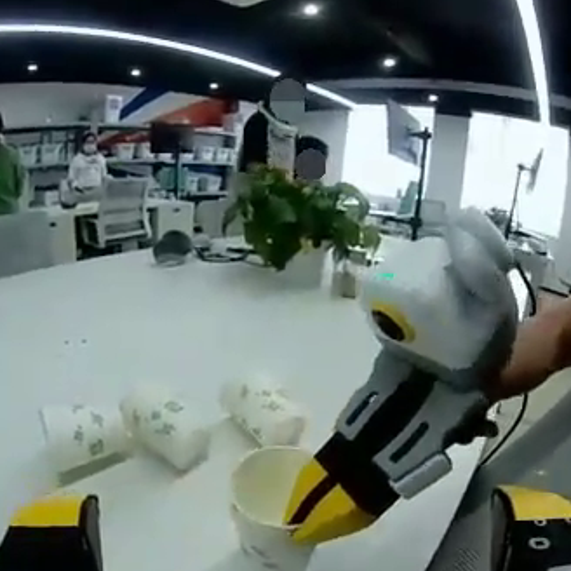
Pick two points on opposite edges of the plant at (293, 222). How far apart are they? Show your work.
Physical span ≈ 38.2 cm
Endpoints: (228, 208), (378, 241)
Span in pixels = sqrt((378 - 228)^2 + (241 - 208)^2) = 154 px
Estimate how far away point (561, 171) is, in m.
3.967
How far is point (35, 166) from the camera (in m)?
3.529
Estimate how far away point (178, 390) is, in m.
0.469
